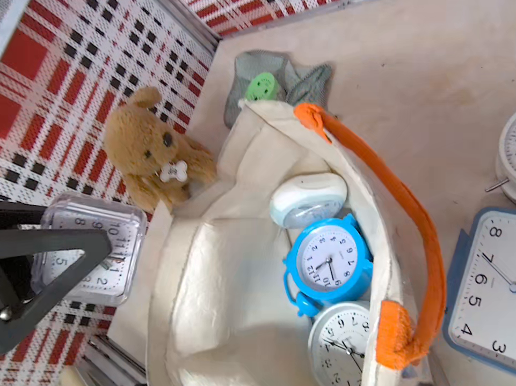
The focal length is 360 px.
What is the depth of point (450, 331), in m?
0.369
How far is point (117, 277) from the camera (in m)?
0.239
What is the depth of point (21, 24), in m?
0.651
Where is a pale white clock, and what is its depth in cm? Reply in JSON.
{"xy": [308, 199], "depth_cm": 46.6}
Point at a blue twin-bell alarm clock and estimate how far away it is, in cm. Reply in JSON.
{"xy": [327, 261], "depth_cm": 47.8}
